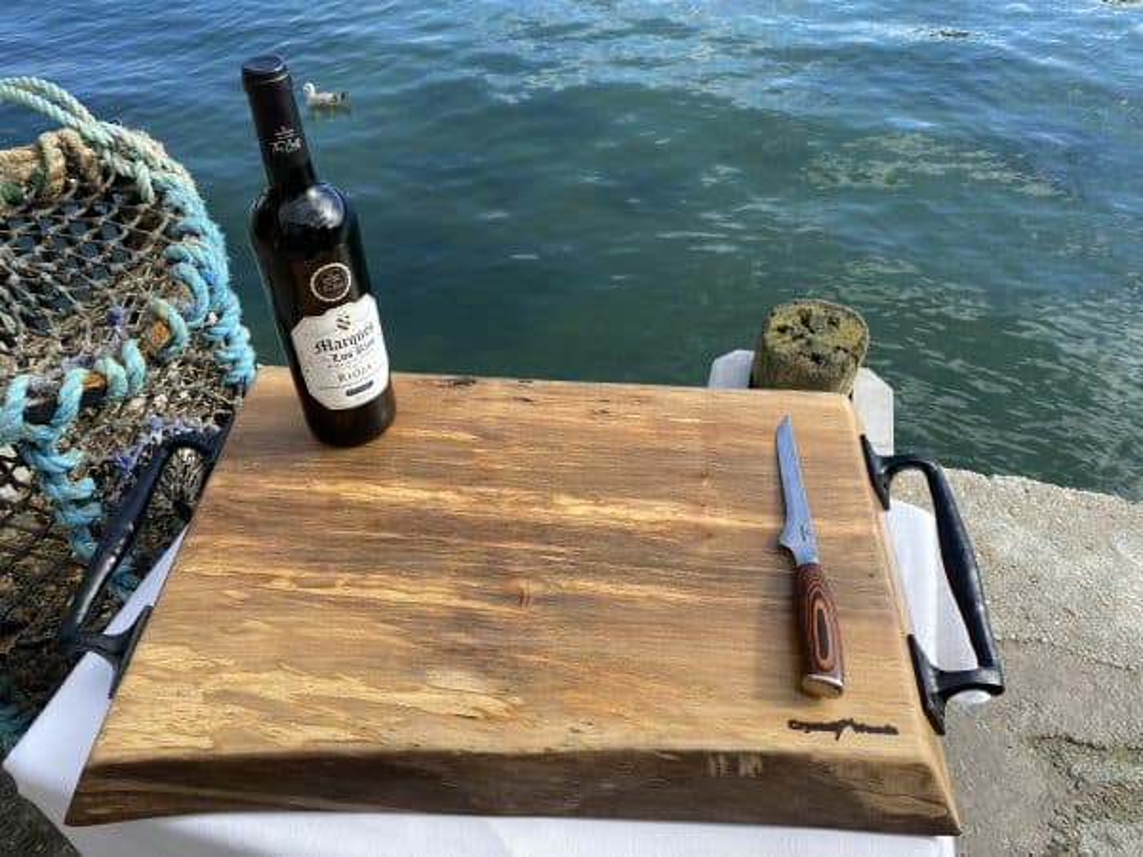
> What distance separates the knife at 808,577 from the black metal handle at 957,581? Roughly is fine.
Approx. 118 millimetres.
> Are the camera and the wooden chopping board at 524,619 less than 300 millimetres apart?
No.
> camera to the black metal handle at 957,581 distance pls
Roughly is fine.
Approx. 759 millimetres.
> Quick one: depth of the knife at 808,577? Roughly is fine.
Approx. 724 millimetres.
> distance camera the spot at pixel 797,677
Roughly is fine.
Approx. 683 millimetres.
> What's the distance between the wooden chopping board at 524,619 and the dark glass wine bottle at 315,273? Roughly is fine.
Approx. 272 millimetres.
